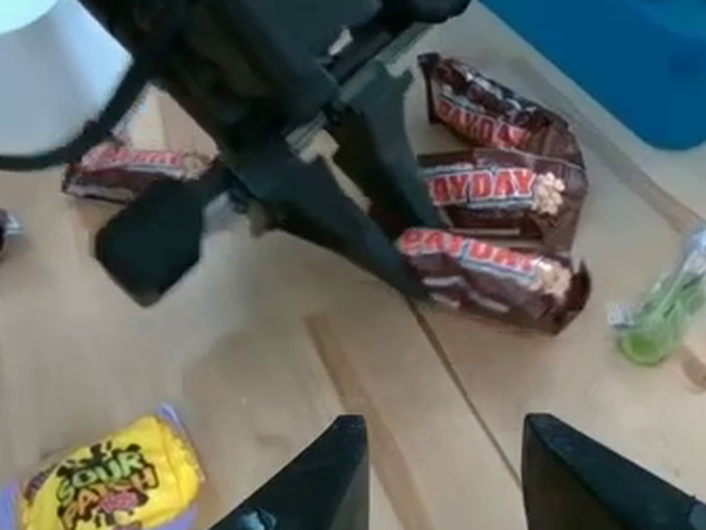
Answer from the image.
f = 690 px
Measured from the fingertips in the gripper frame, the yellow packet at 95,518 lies 11.6 centimeters to the left, 8.7 centimeters down and 10.3 centimeters forward.
